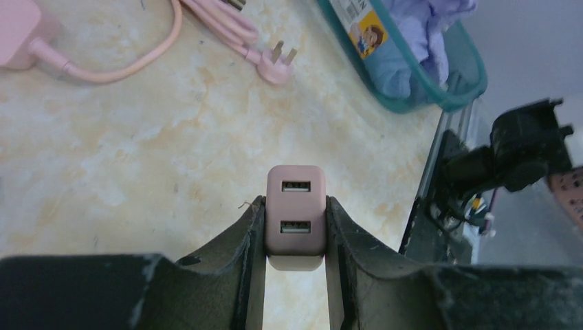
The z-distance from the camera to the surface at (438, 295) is 3 centimetres.
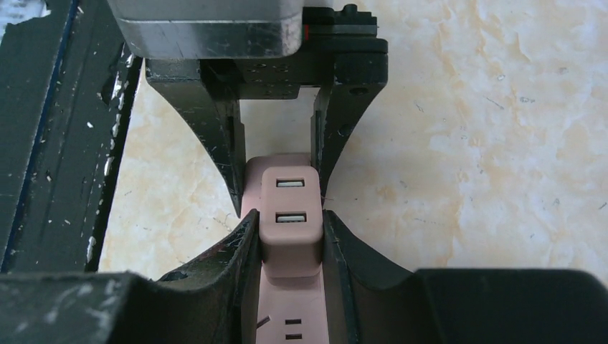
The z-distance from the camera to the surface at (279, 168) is 14 centimetres.
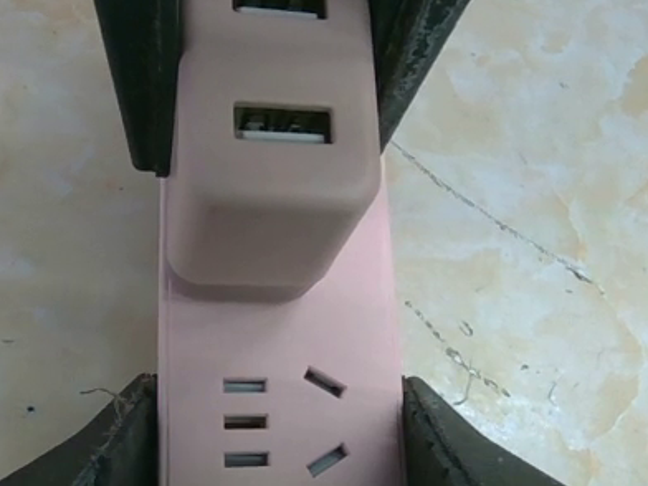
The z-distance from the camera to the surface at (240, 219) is 9 centimetres.
